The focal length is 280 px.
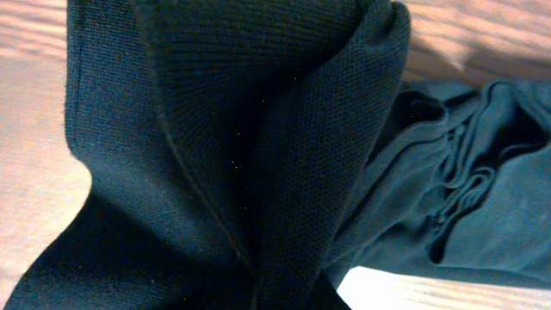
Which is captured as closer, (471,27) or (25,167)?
(471,27)

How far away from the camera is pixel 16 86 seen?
21.5 cm

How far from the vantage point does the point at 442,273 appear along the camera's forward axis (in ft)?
0.753

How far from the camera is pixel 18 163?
228 mm

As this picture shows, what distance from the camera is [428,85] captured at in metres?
0.205

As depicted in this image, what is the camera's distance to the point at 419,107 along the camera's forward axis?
20.1 centimetres

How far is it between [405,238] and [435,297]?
78 mm

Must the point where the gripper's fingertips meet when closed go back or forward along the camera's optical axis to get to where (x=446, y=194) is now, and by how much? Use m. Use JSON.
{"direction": "forward", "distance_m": 0.120}

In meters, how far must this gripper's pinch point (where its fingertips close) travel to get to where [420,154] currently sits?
0.155

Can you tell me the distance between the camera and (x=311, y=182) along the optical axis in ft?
0.239

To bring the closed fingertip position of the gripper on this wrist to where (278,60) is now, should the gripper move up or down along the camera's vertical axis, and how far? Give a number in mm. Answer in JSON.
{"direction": "up", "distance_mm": 61}

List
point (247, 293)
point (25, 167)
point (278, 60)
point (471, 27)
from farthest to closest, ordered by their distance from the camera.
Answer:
1. point (25, 167)
2. point (471, 27)
3. point (278, 60)
4. point (247, 293)

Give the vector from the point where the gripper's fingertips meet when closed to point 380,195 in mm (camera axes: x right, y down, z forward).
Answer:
(76, -4, 110)

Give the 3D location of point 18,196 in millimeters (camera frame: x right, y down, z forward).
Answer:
(-220, 35, 234)

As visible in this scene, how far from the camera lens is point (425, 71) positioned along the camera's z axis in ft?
0.676

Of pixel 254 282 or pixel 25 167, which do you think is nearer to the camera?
pixel 254 282

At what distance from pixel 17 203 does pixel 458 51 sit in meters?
0.374

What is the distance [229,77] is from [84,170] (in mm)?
210

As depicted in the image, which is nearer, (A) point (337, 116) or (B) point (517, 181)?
(A) point (337, 116)

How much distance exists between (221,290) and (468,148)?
21.7cm

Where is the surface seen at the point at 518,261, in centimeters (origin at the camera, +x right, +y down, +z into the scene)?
(19.5, 8.6, 22.5)

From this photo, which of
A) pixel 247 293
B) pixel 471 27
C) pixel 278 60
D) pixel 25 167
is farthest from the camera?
pixel 25 167

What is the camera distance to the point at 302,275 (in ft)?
0.221

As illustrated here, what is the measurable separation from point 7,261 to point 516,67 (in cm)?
45.0

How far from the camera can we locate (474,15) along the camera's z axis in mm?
197

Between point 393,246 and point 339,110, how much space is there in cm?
18.6

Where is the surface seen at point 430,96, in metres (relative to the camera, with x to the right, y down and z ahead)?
(0.111, -0.043, 0.202)
